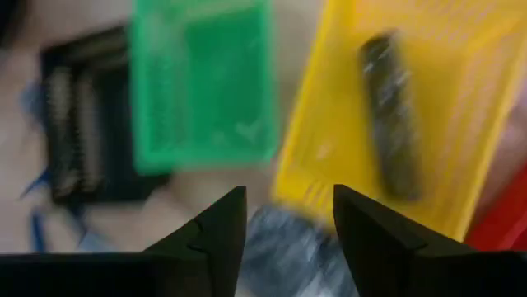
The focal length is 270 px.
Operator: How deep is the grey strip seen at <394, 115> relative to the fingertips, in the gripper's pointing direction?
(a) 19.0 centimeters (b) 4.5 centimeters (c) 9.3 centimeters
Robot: (c) 9.3 centimeters
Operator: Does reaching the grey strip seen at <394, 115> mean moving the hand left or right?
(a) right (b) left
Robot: (a) right
